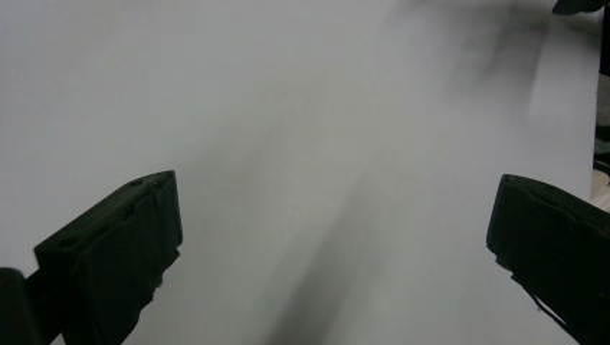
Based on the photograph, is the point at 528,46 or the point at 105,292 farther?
the point at 528,46

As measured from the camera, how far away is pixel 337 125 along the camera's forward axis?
0.207 meters

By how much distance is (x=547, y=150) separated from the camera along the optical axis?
0.731 feet

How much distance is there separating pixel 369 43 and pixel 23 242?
0.251 m

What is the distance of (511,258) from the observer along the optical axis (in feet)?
0.260

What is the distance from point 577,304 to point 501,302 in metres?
0.123

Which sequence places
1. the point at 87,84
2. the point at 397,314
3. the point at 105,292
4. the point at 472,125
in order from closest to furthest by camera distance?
the point at 105,292 → the point at 397,314 → the point at 87,84 → the point at 472,125

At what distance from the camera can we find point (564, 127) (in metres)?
0.236

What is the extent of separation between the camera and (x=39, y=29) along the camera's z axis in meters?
0.206

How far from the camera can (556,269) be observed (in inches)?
2.70

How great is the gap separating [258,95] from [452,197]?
5.55 inches

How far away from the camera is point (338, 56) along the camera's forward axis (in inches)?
9.33

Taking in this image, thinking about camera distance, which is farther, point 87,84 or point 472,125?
point 472,125

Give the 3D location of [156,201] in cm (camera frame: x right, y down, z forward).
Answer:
(-3.6, 0.7, 7.6)

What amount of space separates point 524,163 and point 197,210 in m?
0.216

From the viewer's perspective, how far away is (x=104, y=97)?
18.9 cm

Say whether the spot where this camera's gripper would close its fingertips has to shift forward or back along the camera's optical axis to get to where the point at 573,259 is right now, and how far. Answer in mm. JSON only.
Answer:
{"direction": "back", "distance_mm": 48}

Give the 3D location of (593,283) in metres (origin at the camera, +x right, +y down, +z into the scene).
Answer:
(0.058, 0.022, 0.062)

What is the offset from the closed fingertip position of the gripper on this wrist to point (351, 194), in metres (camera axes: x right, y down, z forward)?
(0.018, 0.005, 0.071)

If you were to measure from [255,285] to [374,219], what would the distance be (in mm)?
75

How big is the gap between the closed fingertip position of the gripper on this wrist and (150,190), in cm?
6.0

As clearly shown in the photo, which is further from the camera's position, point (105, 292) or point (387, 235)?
point (387, 235)

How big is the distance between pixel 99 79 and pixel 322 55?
0.151 meters

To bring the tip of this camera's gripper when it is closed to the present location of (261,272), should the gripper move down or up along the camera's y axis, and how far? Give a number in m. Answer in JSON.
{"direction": "down", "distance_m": 0.043}

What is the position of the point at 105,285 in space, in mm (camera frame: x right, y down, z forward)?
(-39, 22, 61)

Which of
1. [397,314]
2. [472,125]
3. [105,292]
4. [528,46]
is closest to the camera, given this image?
[105,292]

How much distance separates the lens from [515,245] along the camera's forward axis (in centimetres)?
7.8
